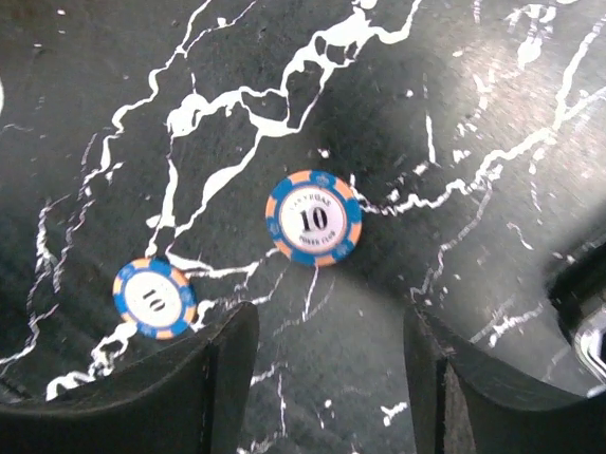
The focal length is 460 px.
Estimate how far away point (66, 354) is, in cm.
23.5
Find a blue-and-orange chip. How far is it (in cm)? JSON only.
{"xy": [313, 219], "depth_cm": 18.9}
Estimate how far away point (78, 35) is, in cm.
17.8
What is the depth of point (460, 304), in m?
0.195
